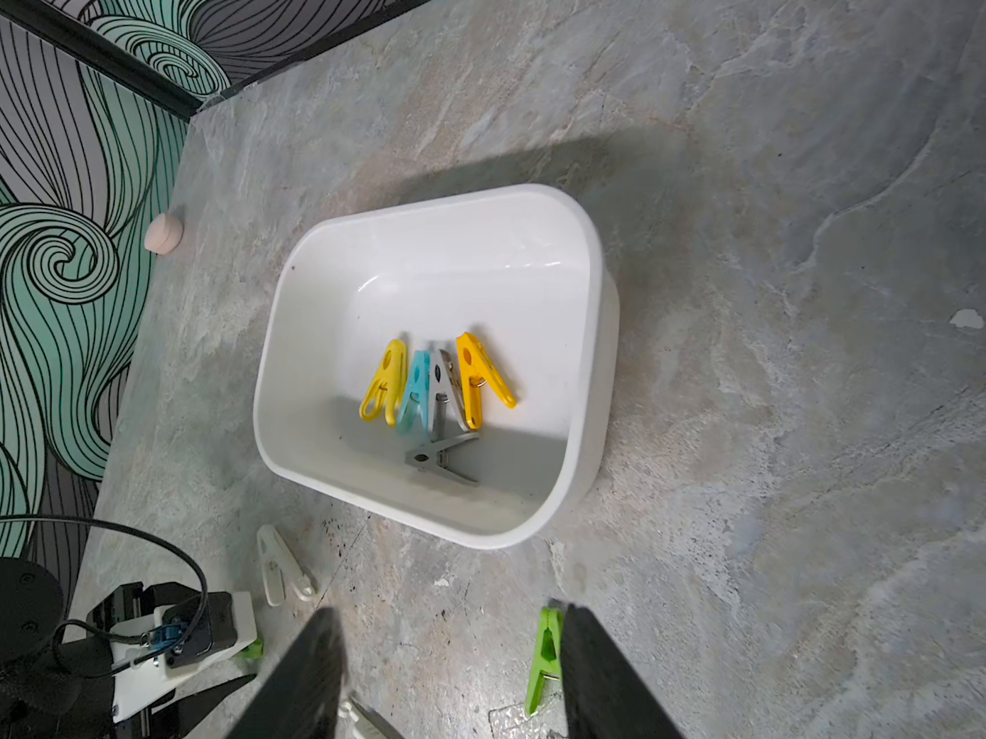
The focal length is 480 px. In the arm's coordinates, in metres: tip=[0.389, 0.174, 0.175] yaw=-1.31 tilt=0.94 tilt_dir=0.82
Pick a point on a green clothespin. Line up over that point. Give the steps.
Green clothespin: at (539, 671)
Spot straight below the gripper: (655, 569)
Offset right in the image ≈ -0.059 m
Offset up in the image ≈ -0.048 m
Image right, in the arm's axes = (cos(yaw), sin(yaw)) = (cos(-1.31), sin(-1.31)) = (0.258, -0.966)
Image up, in the arm's axes = (-sin(yaw), cos(yaw)) = (0.966, 0.258)
Move = offset right * image right + offset up * image up = -0.059 * (0.258, -0.966) + (-0.048) * (0.966, 0.258) = (-0.062, 0.045) m
Goal = tip + move = (0.389, 0.174) + (-0.062, 0.045) = (0.327, 0.219) m
Distance to move = sqrt((-0.062)^2 + 0.045^2) = 0.077 m
Lined up to begin with (within 0.02 m)? 0.077 >= 0.02, so no
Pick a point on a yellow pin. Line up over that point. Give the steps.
Yellow pin: at (388, 383)
Spot straight below the gripper: (655, 569)
Offset right in the image ≈ -0.161 m
Offset up in the image ≈ 0.105 m
Image right, in the arm's axes = (cos(yaw), sin(yaw)) = (cos(-1.31), sin(-1.31)) = (0.258, -0.966)
Image up, in the arm's axes = (-sin(yaw), cos(yaw)) = (0.966, 0.258)
Move = offset right * image right + offset up * image up = -0.161 * (0.258, -0.966) + 0.105 * (0.966, 0.258) = (0.060, 0.183) m
Goal = tip + move = (0.389, 0.174) + (0.060, 0.183) = (0.449, 0.357) m
Distance to move = sqrt(0.060^2 + 0.183^2) = 0.193 m
Lined up to begin with (within 0.02 m)? 0.193 >= 0.02, so no
